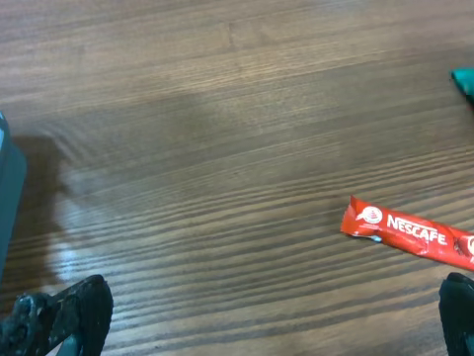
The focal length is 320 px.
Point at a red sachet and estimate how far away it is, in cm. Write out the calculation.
Position in the image: (429, 238)
Endpoints: (444, 261), (454, 228)
Span in the image = √((454 - 444)² + (261 - 228)²) = 34 px
Actual span ≈ 2.8 cm
Distance from the camera = focal length × actual span / span in the image = 320 × 2.8 / 34 = 26.4 cm
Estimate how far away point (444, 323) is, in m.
0.09
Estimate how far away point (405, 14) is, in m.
0.39
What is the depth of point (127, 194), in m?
0.27
